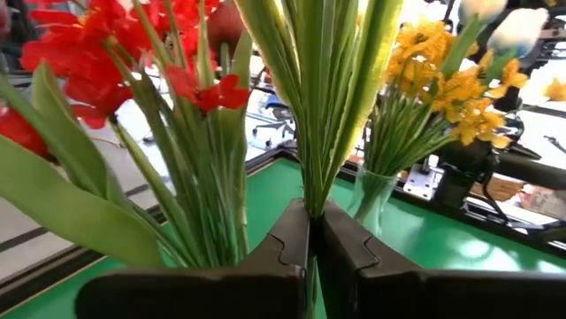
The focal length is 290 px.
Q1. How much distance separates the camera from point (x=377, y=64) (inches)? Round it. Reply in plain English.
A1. It's roughly 3 inches from the lens.

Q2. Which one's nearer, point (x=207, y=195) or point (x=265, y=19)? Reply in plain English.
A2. Point (x=265, y=19) is closest.

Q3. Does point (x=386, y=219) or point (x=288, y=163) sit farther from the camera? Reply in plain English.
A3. Point (x=288, y=163) is deeper.

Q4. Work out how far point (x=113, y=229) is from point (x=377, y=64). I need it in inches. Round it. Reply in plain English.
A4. Somewhere around 4 inches.

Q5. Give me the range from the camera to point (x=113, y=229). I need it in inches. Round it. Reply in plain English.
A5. 4 inches from the camera.

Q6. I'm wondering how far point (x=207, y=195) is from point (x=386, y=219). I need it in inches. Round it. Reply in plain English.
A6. 18 inches

